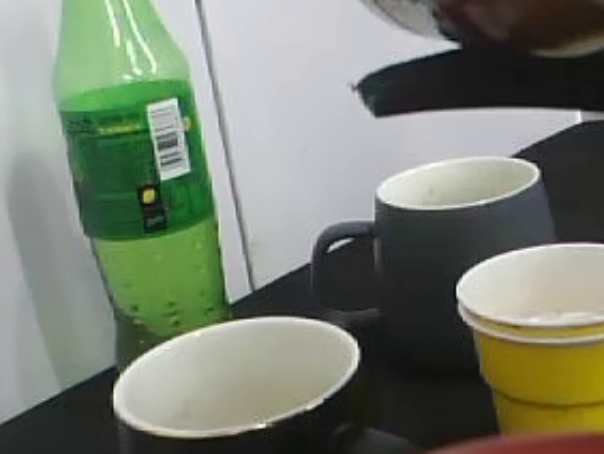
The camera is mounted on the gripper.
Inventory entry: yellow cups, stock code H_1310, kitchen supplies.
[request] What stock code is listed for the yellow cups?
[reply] H_1310
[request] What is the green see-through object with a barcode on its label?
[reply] A plastic drink bottle
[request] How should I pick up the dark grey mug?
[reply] Grip it by the handle on its left side and keep it upright in case there is something in it.
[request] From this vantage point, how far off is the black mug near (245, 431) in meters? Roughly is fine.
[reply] 0.30
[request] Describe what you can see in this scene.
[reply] A green plastic bottle, two dark mugs with white insides and some stacked yellow cups with white insides stand on a black surface. There is a pale wall or panel behind them. Part of a red object shows at the bottom edge, and a black piece and a partly cut-off rounded object are at the upper right.
